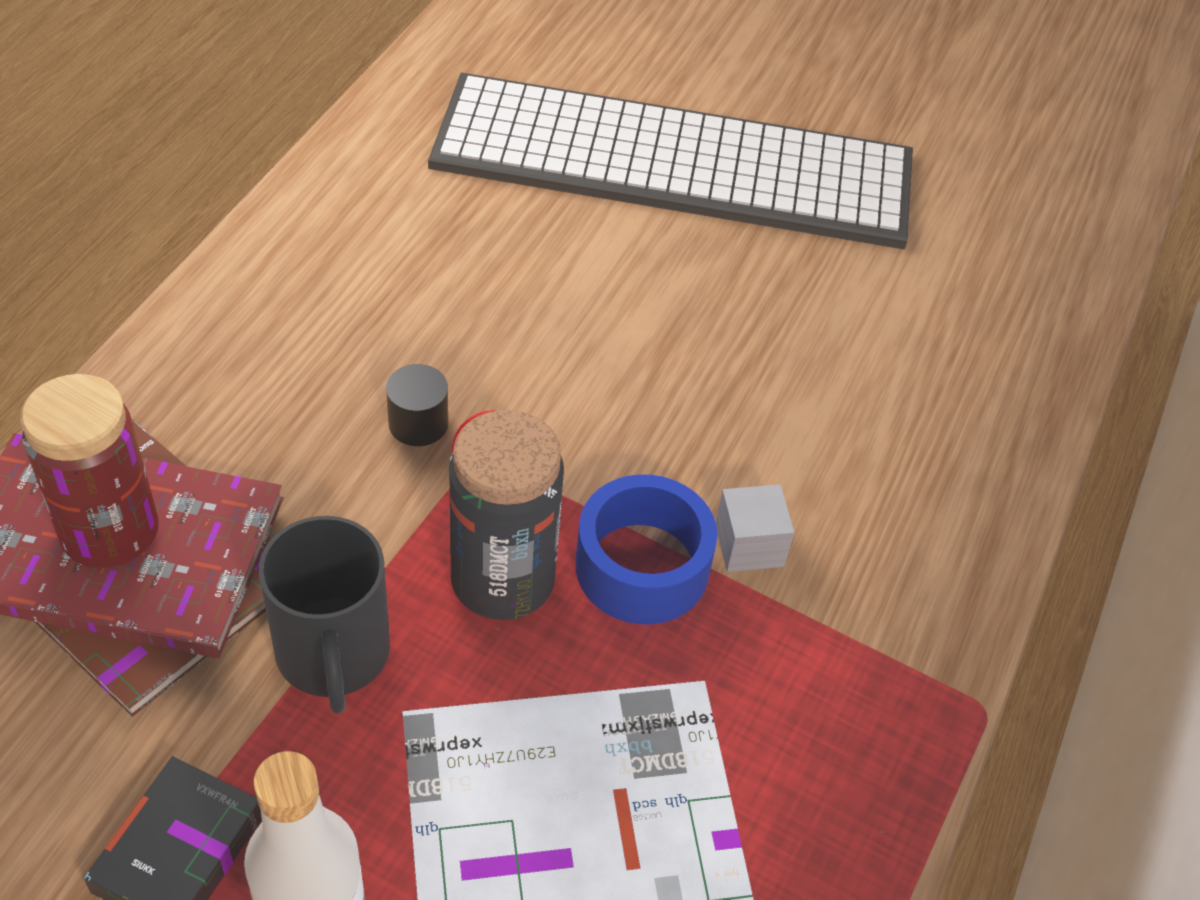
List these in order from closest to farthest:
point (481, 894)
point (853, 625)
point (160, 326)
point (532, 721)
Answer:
point (481, 894)
point (532, 721)
point (853, 625)
point (160, 326)

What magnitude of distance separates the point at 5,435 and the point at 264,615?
1040 millimetres

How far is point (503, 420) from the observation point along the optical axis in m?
0.984

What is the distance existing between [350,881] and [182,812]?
0.608 ft

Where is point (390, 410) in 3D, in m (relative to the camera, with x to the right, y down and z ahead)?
(-0.160, -0.030, 1.143)

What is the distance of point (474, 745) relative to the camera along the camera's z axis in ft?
3.295

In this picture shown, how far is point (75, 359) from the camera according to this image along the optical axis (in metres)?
2.027

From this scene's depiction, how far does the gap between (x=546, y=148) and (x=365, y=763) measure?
617 mm

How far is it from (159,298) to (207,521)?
25.7 cm

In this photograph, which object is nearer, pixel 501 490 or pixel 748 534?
pixel 501 490

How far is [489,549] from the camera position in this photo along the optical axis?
994 mm

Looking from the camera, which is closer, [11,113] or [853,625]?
[853,625]

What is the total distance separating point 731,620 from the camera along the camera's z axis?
3.545 feet

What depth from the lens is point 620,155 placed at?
4.473ft

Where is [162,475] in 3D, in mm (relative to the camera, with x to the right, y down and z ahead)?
(-318, 19, 1091)

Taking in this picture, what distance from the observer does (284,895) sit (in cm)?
78.0

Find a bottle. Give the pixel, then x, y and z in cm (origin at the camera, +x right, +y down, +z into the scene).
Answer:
(299, 838), at (-15.1, 19.5, 75.2)

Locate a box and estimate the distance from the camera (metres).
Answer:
(176, 839), 0.923 metres

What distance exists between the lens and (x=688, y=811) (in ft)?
3.234
